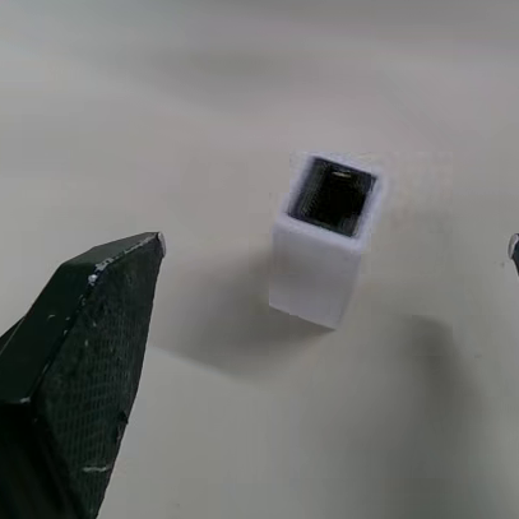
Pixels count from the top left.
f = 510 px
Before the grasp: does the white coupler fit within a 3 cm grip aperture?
yes
